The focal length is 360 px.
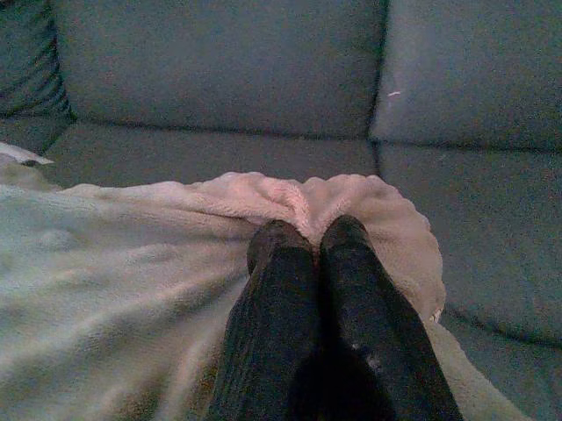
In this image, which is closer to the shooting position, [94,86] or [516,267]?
[516,267]

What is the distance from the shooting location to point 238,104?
1.828ft

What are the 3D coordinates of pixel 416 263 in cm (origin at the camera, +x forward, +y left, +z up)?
(11.6, -4.4, -1.9)

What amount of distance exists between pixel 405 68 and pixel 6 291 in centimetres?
54.8

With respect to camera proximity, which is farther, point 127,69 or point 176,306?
point 127,69

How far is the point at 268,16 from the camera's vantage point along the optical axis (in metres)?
0.509

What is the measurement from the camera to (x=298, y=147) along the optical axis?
1.834 feet

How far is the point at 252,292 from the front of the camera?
2.60 inches

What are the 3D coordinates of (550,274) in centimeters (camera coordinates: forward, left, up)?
(40.2, -30.6, -7.9)

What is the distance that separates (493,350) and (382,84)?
0.387m

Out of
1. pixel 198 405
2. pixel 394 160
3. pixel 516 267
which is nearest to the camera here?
pixel 198 405

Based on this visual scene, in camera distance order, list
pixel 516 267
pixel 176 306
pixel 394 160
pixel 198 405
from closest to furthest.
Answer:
pixel 198 405 → pixel 176 306 → pixel 516 267 → pixel 394 160

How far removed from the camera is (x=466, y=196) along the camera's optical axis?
0.484 meters

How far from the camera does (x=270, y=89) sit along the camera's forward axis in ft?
1.787

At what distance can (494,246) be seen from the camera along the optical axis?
427 millimetres

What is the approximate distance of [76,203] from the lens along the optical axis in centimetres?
11.7

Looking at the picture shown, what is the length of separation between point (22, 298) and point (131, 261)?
0.090ft

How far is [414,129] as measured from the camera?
0.552m

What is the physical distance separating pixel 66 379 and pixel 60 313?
0.062 feet

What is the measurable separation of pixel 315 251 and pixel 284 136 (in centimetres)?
50.4

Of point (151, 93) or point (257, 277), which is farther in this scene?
point (151, 93)

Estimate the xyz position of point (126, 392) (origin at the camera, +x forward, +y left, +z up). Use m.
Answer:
(0.073, 0.032, -0.039)

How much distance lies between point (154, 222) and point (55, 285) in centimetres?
3.3
